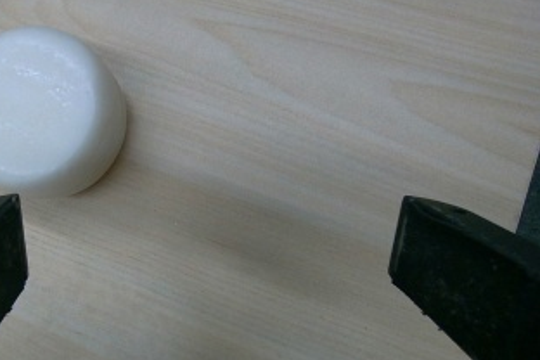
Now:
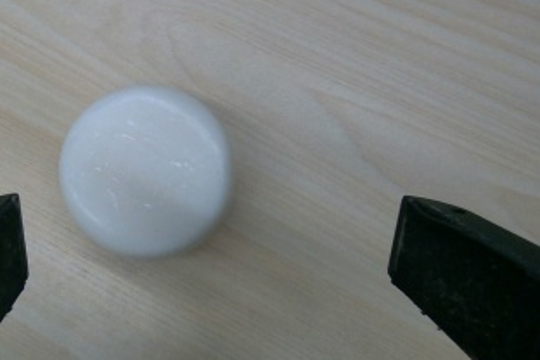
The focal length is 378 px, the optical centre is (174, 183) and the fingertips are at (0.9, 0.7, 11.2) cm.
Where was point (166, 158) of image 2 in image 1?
[38, 87]
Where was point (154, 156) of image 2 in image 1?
[28, 88]
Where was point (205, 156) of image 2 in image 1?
[73, 79]
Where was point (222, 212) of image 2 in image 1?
[100, 131]
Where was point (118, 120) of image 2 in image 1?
out of view
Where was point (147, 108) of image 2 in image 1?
[19, 45]
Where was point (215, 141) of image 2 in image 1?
[82, 65]
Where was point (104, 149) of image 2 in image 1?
out of view
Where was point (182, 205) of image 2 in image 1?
[58, 128]
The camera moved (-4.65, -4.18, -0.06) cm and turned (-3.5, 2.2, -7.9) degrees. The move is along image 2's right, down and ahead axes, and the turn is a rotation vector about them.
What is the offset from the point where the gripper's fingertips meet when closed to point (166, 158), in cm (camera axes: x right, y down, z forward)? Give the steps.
Match in image 1: (38, 87)
Lens distortion: small
Without the rotation = (38, 87) rotated by (3.5, -2.2, 7.9) degrees = (35, 41)
Disparity in x = 35 - 166 = -131 px
Pixels from centre = 35 - 174 = -139 px
Depth = (focal length * move right - pixels from centre * move ahead) / disparity = (378 * (-4.65) - (-139) * (-0.06)) / (-131) = (-1757.7 - 8.34) / (-131) = -1766.04 / (-131) = 13.5 cm
Right of the camera = (x - centre x) * depth / focal length = (166 - 174) * 13.5 / 378 = -0.3 cm
Down from the camera = (y - centre y) * depth / focal length = (158 - 183) * 13.5 / 378 = -0.9 cm
Offset = (right, down, depth) - fingertips = (-0.3, -0.9, 13.5) - (0.9, 0.7, 11.2) = (-1.2, -1.6, 2.3) cm
Would the fingertips close on that exact spot? no
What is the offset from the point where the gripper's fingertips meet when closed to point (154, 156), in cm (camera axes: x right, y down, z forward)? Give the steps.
Match in image 1: (28, 88)
Lens distortion: small
Without the rotation = (28, 88) rotated by (3.5, -2.2, 7.9) degrees = (25, 40)
Disparity in x = 25 - 154 = -129 px
Pixels from centre = 25 - 174 = -149 px
Depth = (focal length * move right - pixels from centre * move ahead) / disparity = (378 * (-4.65) - (-149) * (-0.06)) / (-129) = (-1757.7 - 8.94) / (-129) = -1766.64 / (-129) = 13.7 cm
Right of the camera = (x - centre x) * depth / focal length = (154 - 174) * 13.7 / 378 = -0.7 cm
Down from the camera = (y - centre y) * depth / focal length = (156 - 183) * 13.7 / 378 = -1.0 cm
Offset = (right, down, depth) - fingertips = (-0.7, -1.0, 13.7) - (0.9, 0.7, 11.2) = (-1.6, -1.7, 2.5) cm
Would the fingertips close on that exact spot? no
